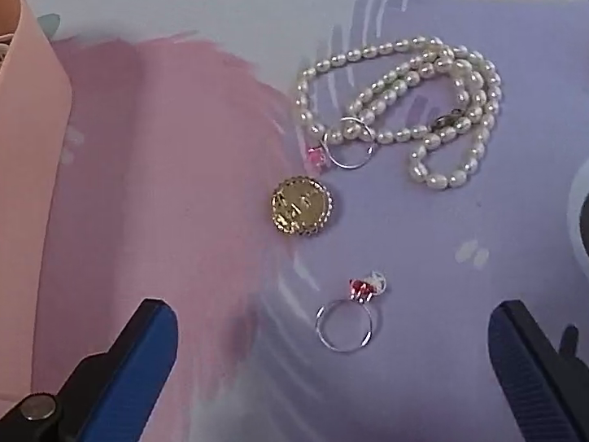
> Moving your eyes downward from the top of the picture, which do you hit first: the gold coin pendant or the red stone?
The gold coin pendant
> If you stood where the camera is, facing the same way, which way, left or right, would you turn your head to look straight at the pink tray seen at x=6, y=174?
Left
